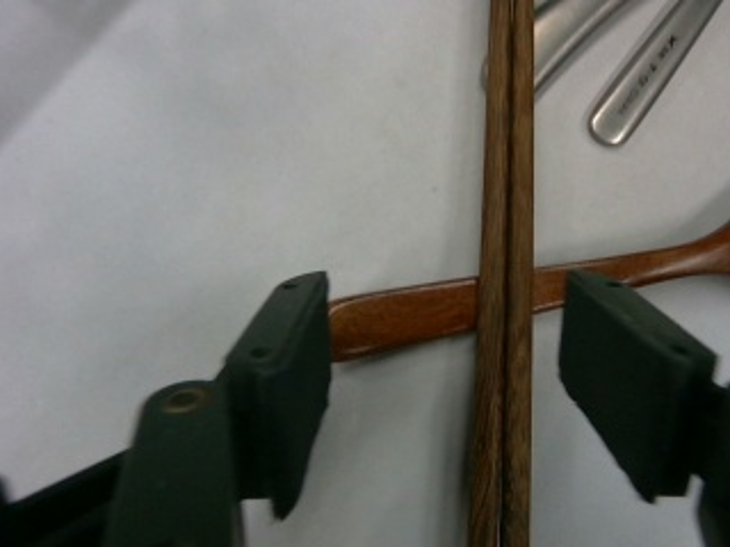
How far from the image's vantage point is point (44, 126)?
13.7 centimetres

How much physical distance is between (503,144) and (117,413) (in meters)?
0.120

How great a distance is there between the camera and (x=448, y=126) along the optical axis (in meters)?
0.137

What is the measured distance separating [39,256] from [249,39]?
8.0 centimetres

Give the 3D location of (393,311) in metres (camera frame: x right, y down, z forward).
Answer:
(0.008, 0.010, 0.125)

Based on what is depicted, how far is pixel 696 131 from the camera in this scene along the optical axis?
13.7cm

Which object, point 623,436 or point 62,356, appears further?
point 62,356

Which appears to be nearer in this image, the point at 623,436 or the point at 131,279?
the point at 623,436

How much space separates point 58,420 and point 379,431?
0.080 meters

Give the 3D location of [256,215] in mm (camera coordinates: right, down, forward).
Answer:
(-28, -16, 134)

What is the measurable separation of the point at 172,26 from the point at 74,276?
0.073 meters

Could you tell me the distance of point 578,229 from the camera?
0.134 meters

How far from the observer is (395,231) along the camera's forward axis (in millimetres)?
134

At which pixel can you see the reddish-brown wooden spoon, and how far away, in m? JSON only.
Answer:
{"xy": [655, 267], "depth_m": 0.122}

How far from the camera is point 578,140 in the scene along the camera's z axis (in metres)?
0.136

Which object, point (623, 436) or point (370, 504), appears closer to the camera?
point (623, 436)

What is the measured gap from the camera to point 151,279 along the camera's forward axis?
5.23 inches

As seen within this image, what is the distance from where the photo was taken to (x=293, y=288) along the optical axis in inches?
3.63
